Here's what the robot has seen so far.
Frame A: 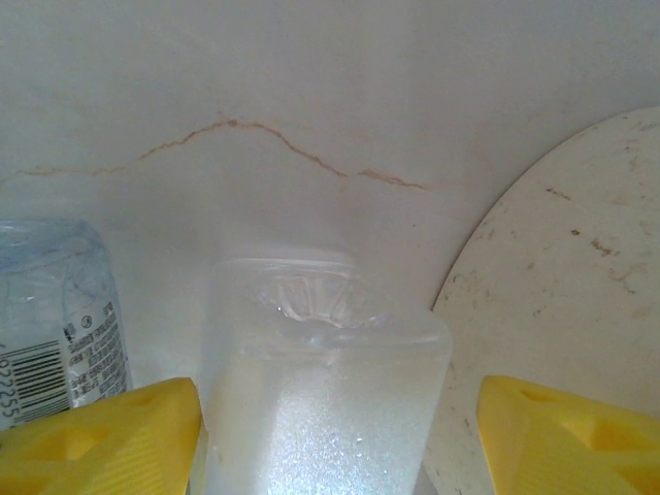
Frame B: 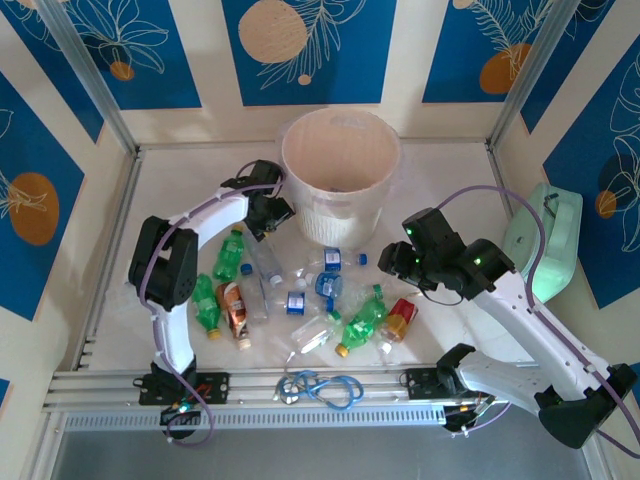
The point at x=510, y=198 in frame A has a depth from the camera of fifteen centimetres.
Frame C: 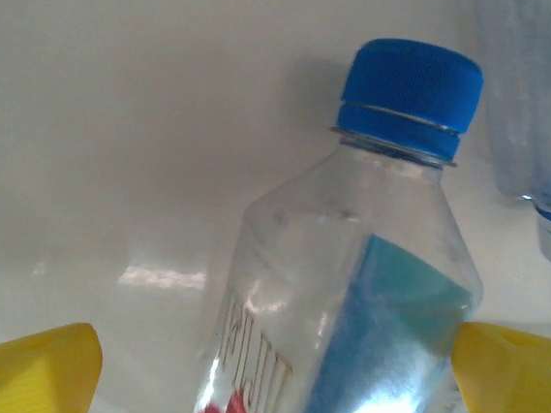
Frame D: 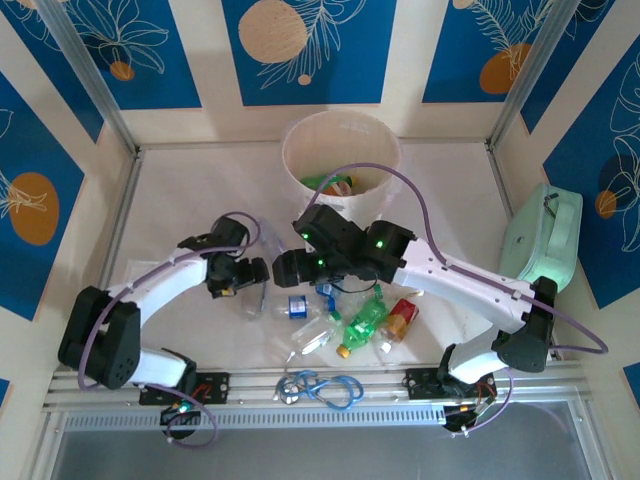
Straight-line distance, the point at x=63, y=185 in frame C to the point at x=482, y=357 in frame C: eleven centimetres.
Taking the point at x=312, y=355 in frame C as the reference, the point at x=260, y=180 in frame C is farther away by four centimetres.
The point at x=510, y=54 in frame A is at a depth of fourteen centimetres.
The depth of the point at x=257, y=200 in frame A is twelve centimetres.
